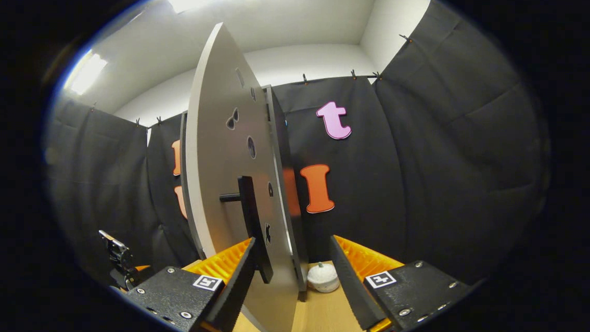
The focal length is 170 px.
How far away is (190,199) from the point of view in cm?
14.1

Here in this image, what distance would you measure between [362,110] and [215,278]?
3.974 ft

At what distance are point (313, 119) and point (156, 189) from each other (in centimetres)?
150.2

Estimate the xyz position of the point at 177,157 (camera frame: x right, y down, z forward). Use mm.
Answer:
(-968, -70, 1121)

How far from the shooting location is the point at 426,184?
29.32 inches

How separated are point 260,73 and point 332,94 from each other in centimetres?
98.4

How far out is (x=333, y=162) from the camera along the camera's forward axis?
101.2 cm

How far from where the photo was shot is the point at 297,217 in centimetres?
65.3

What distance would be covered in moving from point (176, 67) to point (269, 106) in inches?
82.22

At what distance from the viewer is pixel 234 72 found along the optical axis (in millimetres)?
275

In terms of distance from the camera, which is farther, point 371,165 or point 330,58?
point 330,58

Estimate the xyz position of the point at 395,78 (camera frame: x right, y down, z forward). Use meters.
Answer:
(0.700, -0.676, 0.832)

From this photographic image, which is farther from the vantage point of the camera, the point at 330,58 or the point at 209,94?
the point at 330,58

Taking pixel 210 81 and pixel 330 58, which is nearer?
pixel 210 81

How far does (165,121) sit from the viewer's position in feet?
3.944

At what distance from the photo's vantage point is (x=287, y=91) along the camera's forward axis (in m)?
1.104

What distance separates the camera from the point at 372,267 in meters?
0.082
